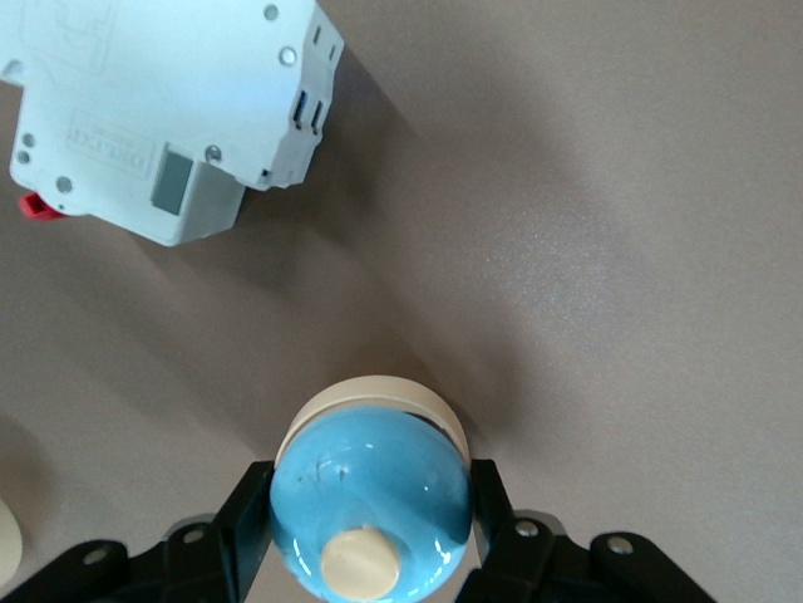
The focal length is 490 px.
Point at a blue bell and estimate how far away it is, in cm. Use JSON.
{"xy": [373, 496], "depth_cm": 12.1}
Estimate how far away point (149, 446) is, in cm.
17.6
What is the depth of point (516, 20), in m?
0.133
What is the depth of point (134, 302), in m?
0.162
